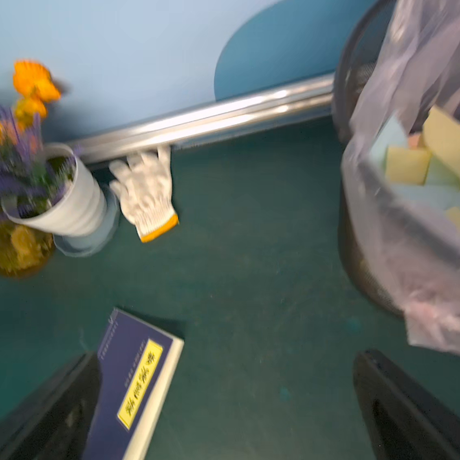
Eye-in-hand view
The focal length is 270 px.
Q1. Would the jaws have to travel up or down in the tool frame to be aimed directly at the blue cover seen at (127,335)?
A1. down

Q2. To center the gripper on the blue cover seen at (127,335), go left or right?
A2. left

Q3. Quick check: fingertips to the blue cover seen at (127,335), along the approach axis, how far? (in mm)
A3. 245 millimeters

